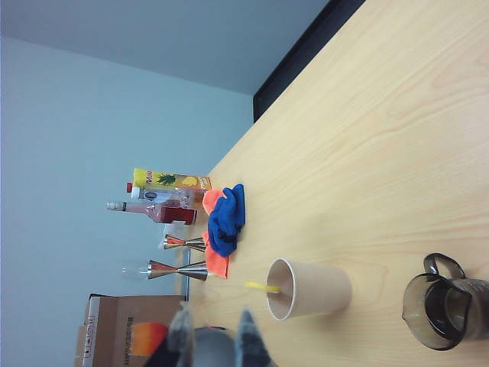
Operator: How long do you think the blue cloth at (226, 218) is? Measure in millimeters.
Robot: Around 171 mm, longest side.
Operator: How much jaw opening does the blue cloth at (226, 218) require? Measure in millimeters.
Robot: About 87 mm across.
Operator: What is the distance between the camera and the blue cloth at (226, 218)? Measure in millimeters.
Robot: Approximately 792 mm.
